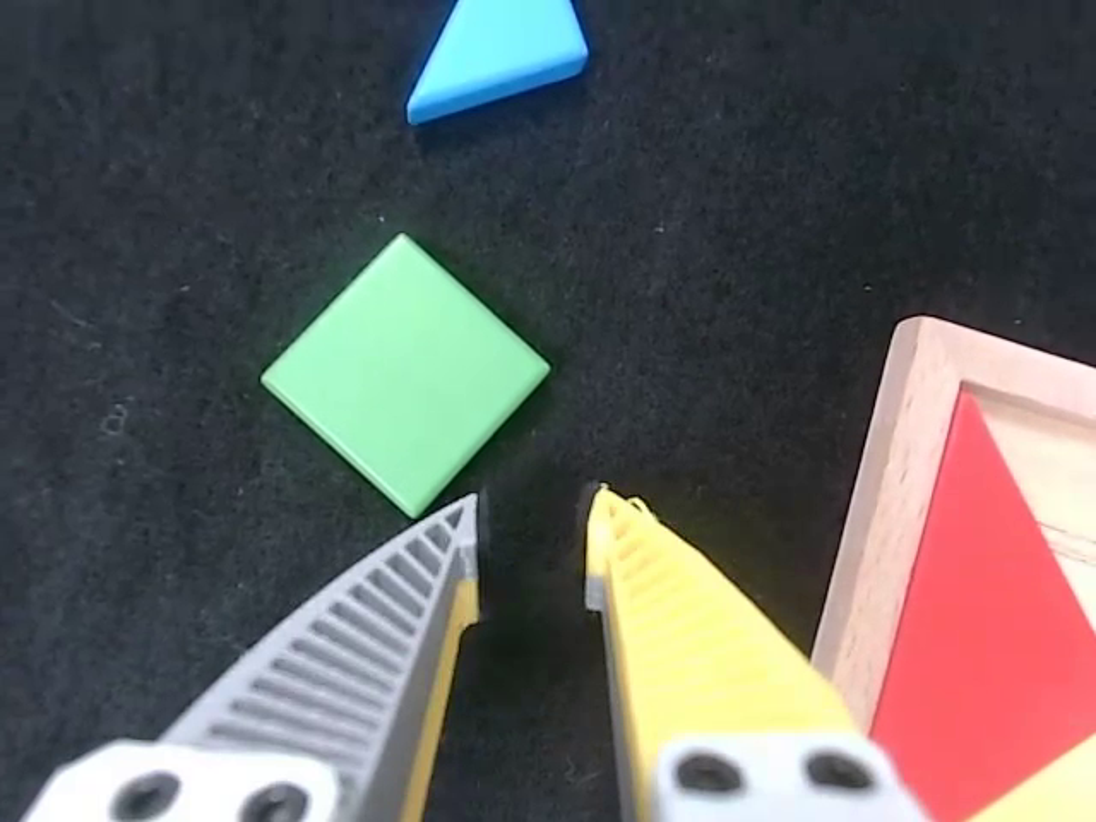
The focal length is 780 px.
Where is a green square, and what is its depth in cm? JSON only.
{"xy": [405, 375], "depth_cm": 13.0}
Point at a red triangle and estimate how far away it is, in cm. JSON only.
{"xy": [987, 697], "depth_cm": 14.3}
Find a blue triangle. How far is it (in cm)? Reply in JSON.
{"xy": [500, 50], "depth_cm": 13.8}
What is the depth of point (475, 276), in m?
0.142
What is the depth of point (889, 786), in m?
0.071
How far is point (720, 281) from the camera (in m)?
0.148
